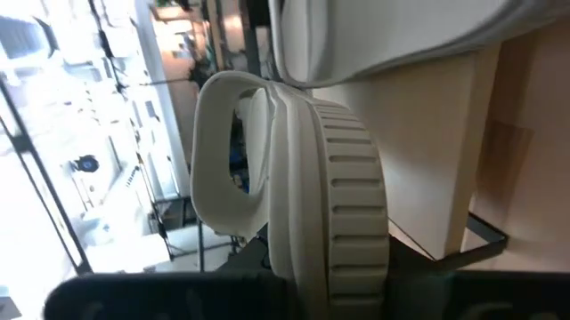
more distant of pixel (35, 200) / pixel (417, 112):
pixel (35, 200)
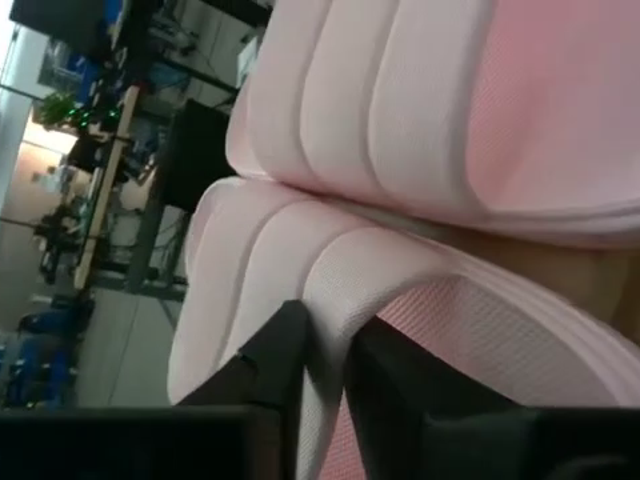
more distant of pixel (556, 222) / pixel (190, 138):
pixel (190, 138)
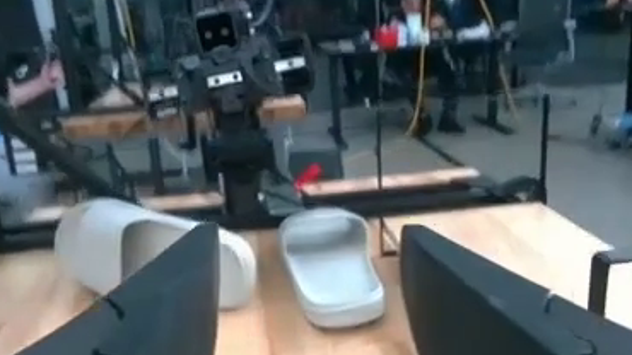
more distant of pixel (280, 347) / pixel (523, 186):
pixel (523, 186)
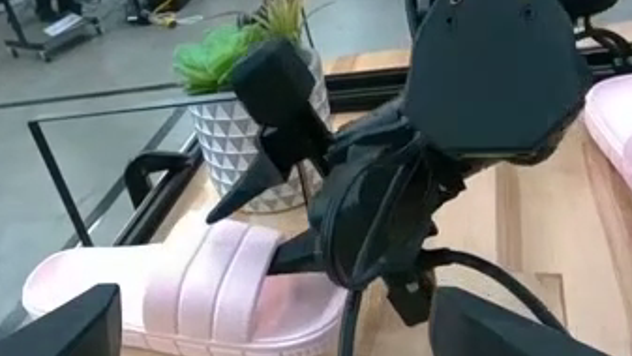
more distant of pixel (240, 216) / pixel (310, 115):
pixel (240, 216)
